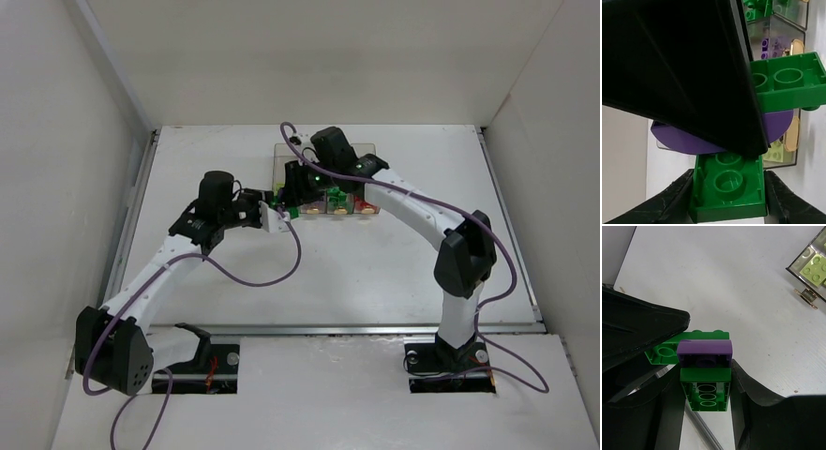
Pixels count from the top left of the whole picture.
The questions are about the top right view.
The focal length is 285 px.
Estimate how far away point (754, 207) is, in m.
0.113
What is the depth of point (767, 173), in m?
0.135
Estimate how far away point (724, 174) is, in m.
0.125
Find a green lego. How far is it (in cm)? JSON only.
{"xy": [728, 193], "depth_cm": 11.7}
